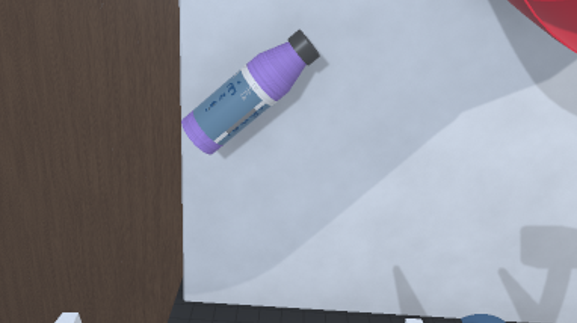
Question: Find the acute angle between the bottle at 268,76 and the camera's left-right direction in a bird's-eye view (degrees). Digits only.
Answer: 40

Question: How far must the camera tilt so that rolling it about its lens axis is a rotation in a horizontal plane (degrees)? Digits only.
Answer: 22

